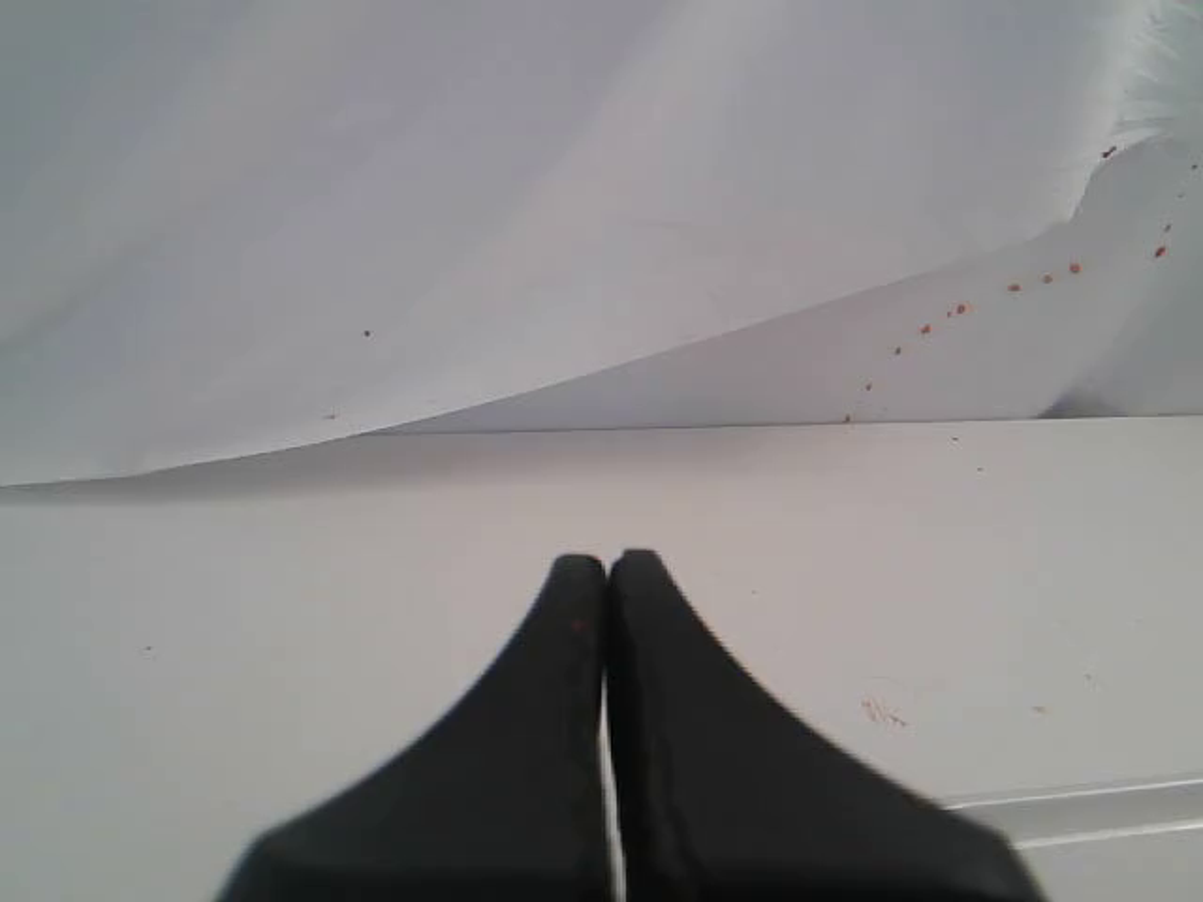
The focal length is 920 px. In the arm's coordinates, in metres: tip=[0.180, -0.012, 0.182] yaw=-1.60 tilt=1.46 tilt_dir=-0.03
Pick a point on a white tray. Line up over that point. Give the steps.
White tray: at (1091, 812)
Spot straight below the gripper: below the picture
Error right in the picture ≈ 0.203 m
Error up in the picture ≈ 0.170 m
Picture right, in the arm's axes = (cos(yaw), sin(yaw)) = (cos(-1.60), sin(-1.60)) = (-0.029, -1.000)
Picture up, in the arm's axes = (-sin(yaw), cos(yaw)) = (1.000, -0.029)
Move = error right * picture right + error up * picture up = 0.203 * (-0.029, -1.000) + 0.170 * (1.000, -0.029) = (0.164, -0.208) m
Target = tip + move = (0.180, -0.012) + (0.164, -0.208) = (0.344, -0.220) m
Distance to move = sqrt(0.164^2 + (-0.208)^2) = 0.265 m
Lined up already (within 0.02 m)? 0.265 >= 0.02, so no
